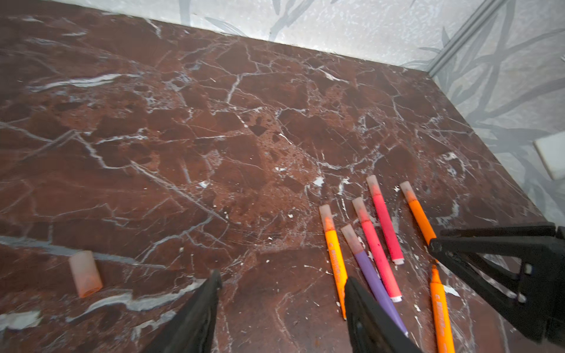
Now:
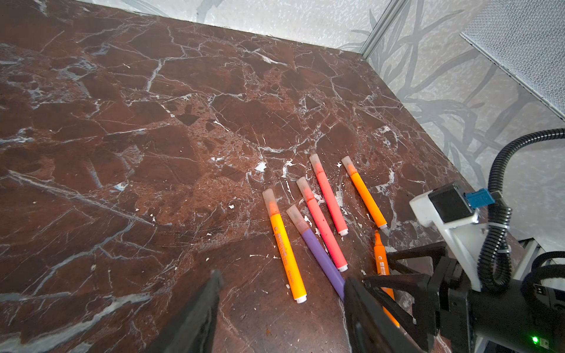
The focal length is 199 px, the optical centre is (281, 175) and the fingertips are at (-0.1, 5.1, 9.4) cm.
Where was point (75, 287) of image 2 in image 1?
[168, 263]
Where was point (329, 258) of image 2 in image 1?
[381, 285]
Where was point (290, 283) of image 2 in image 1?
[341, 301]
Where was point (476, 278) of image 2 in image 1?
out of view
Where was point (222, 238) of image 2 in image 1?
[280, 244]
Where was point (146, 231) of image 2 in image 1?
[220, 225]
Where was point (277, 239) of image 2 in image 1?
[331, 255]
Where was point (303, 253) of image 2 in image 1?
[355, 274]
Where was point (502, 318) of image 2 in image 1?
out of view
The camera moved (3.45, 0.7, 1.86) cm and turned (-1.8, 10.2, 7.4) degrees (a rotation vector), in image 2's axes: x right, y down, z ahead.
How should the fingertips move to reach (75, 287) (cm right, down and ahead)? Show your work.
Match in image 1: (168, 263)
Lens distortion: small
Corrected for the turn = (168, 263) rotated by (1.8, -10.2, -7.4) degrees = (132, 284)
Disparity in x = 132 - 75 = 57 px
Pixels from centre = 132 - 281 = -149 px
Depth = (focal length * move right - pixels from centre * move ahead) / disparity = (199 * 3.45 - (-149) * 1.86) / 57 = (686.55 - (-277.14)) / 57 = 963.69 / 57 = 16.9 cm
Right of the camera ≈ -17.6 cm
Down from the camera ≈ 9.0 cm
Offset = (right, down, depth) - fingertips = (-17.6, 9.0, 16.9) - (-0.1, 5.1, 9.4) = (-17.5, 3.9, 7.5) cm
If I closed now, would that point be between the fingertips? no
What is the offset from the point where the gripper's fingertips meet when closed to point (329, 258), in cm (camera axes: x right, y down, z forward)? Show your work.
Match in image 1: (381, 285)
Lens distortion: small
Corrected for the turn = (381, 285) rotated by (1.8, -10.2, -7.4) degrees = (350, 259)
Disparity in x = 350 - 329 = 21 px
Pixels from centre = 350 - 281 = 69 px
Depth = (focal length * move right - pixels from centre * move ahead) / disparity = (199 * 3.45 - 69 * 1.86) / 21 = (686.55 - 128.34) / 21 = 558.21 / 21 = 26.6 cm
Right of the camera ≈ 6.4 cm
Down from the camera ≈ 10.3 cm
Offset = (right, down, depth) - fingertips = (6.4, 10.3, 26.6) - (-0.1, 5.1, 9.4) = (6.5, 5.2, 17.2) cm
If I closed now, would that point be between the fingertips? no
